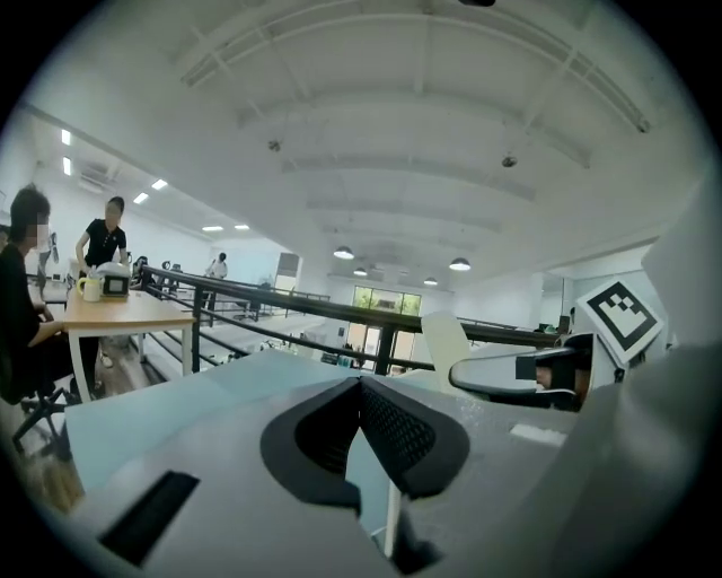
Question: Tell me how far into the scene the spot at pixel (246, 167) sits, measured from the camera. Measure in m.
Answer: roughly 2.486 meters

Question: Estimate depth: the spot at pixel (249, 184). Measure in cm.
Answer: roughly 277.2 centimeters

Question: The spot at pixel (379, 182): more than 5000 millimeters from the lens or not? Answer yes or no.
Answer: no

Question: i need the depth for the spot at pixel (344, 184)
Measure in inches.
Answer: roughly 144.4 inches

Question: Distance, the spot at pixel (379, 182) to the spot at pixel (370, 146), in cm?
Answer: roughly 93.8 centimeters

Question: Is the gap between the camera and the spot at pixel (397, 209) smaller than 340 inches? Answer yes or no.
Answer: yes

